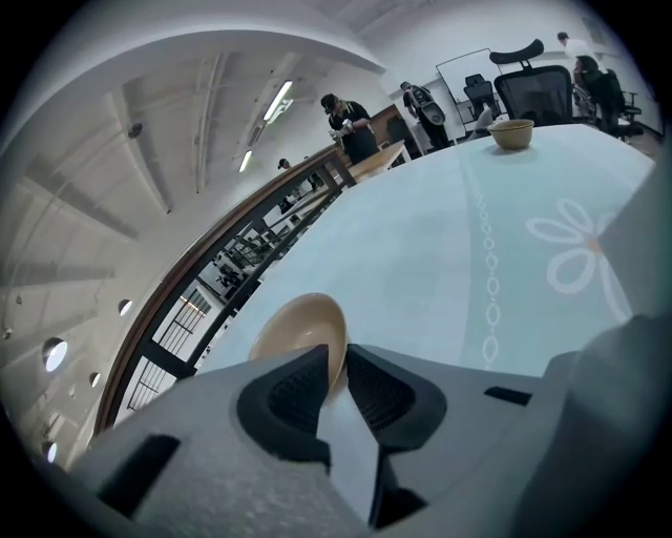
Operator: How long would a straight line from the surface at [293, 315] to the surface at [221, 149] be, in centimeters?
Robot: 557.6 cm
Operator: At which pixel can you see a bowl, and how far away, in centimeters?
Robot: [294, 328], 15.6 cm
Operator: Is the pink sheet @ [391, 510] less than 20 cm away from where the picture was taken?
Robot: I can't answer that: there isn't a pink sheet in the photo.
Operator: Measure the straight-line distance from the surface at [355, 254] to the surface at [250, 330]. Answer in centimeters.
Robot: 28.2 cm
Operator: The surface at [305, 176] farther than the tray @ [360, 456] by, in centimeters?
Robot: The camera can't see the tray from here.
